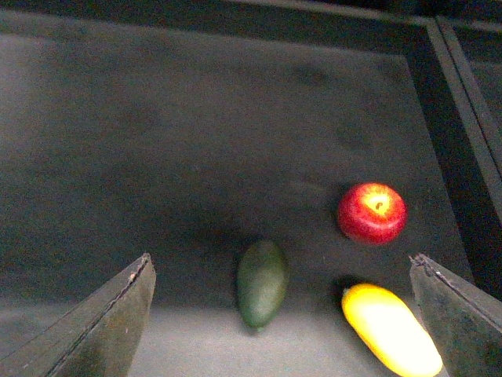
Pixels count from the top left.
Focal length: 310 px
Seen from the wrist camera, if the mango were carried over to a box held by the gripper, which way would the mango move, right or left? left
Suppose the red apple were carried across to the other side of the gripper. Would the gripper then be to the right of it, as the camera sees it? yes
To swap the places of the mango and the green fruit seen at x=263, y=283, which way in the image must the green fruit seen at x=263, y=283 move, left or right? right
Calling sorted(objects, key=lambda o: o.y) on pixel coordinates with y pointing down, which is last, the red apple or the mango? the mango
Would someone who claims the red apple lies right of the image centre be mistaken? no
Suppose the photo is turned upside down. Does the red apple end up nearer the top than the mango? no
